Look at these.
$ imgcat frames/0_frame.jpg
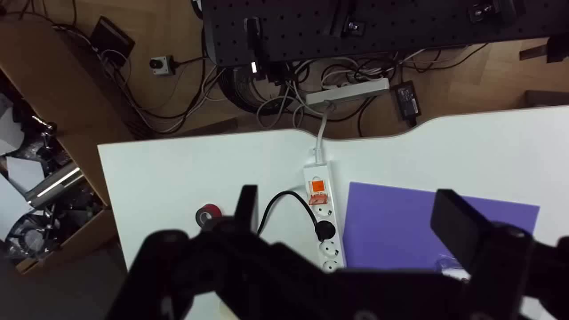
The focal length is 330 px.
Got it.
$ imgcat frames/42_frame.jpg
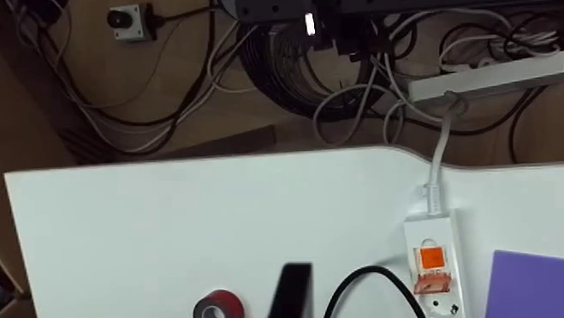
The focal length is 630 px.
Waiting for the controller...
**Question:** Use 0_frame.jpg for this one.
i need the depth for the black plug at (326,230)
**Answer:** The estimated depth of the black plug at (326,230) from the camera is 62.7 centimeters.

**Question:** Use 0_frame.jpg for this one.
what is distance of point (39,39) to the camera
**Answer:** The depth of point (39,39) is 123.1 centimeters.

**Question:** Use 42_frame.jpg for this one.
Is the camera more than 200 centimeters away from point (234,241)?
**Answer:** no

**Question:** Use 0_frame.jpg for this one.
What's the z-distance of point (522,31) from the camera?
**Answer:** The camera's distance to point (522,31) comes out to 49.7 centimeters.

